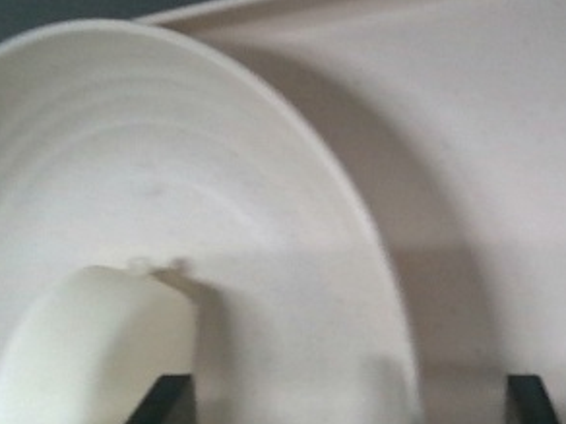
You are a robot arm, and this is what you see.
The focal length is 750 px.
Operator: distance between the surface at x=235, y=242 and the surface at x=313, y=97, in m? A rough figure will do. Digits only.
Robot: 0.05
Operator: What distance is the surface at x=344, y=204 from the camera at, in m? A rough figure will do. Digits only.
Robot: 0.20
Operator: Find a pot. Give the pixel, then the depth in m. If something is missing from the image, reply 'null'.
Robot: null
Operator: What's the camera's distance to the plate at x=146, y=171, in m? A rough figure will do. Digits only. If something is missing from the image, reply 'null'.
Robot: 0.23
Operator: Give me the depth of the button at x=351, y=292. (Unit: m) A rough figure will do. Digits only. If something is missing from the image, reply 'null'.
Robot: null
